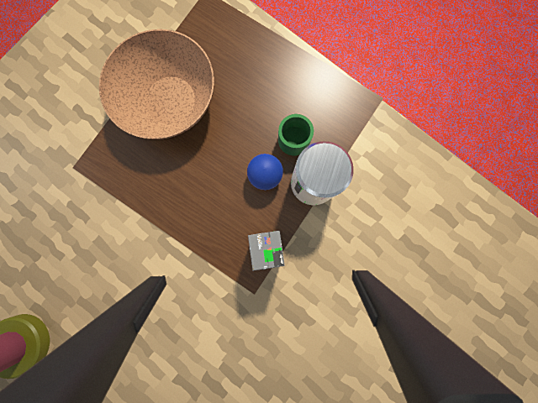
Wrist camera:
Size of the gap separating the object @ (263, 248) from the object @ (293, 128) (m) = 0.128 meters
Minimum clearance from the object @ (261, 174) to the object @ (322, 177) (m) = 0.015 meters
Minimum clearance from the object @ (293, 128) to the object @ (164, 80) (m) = 0.111 meters
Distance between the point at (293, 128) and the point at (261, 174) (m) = 0.116 meters
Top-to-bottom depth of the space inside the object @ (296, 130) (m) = 0.040 meters
